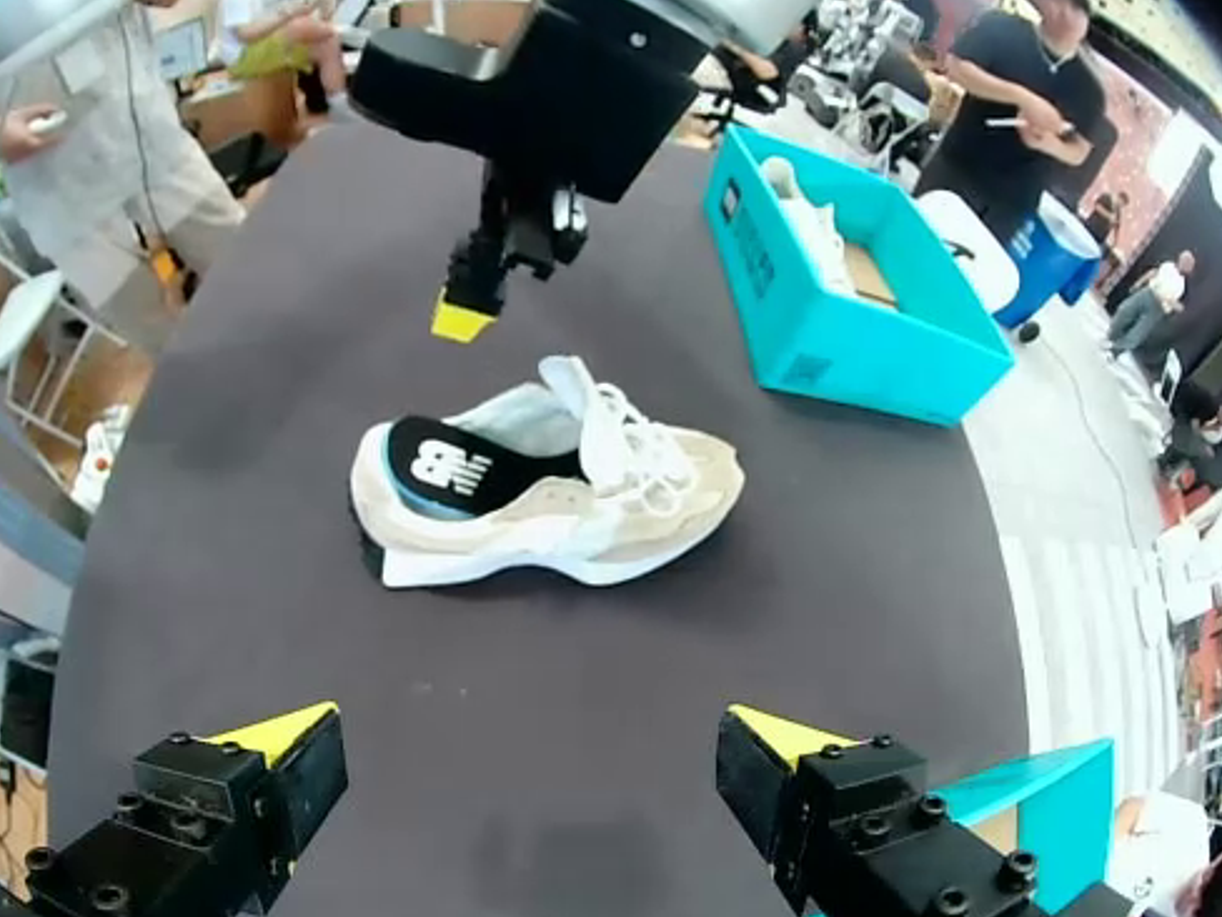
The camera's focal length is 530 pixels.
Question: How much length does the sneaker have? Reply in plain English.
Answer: Approximately 24.4 cm.

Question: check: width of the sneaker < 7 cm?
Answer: no

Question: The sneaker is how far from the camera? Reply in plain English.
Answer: That's 30.0 cm.

